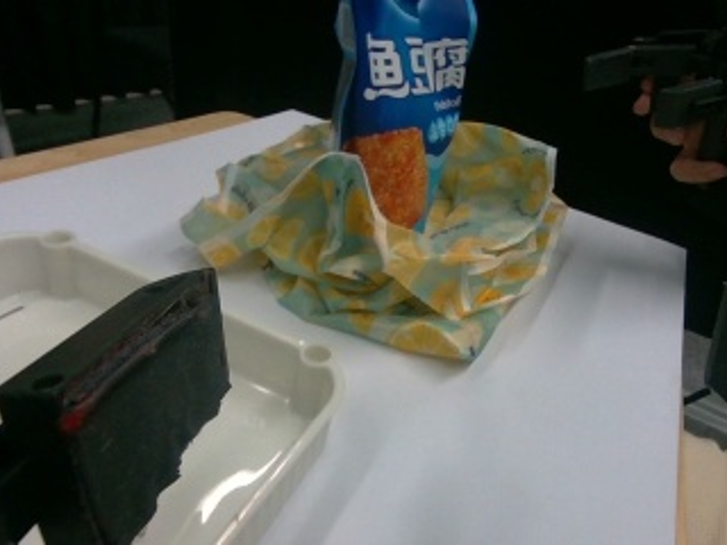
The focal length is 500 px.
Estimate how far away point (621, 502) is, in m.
0.240
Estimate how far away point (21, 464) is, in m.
0.054
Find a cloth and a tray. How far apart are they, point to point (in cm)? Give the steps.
Cloth: at (400, 287), depth: about 30.0 cm
Tray: at (28, 284), depth: about 27.1 cm
Difference in the image plane: about 20.5 cm
Depth difference = 30.0 - 27.1 = 2.9 cm
Straight-line distance = sqrt(difference in the image plane^2 + depth difference^2) = sqrt(20.5^2 + 2.9^2) = 20.7 cm
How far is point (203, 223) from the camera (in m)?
0.312
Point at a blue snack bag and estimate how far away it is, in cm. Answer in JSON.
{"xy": [405, 39], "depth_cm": 31.4}
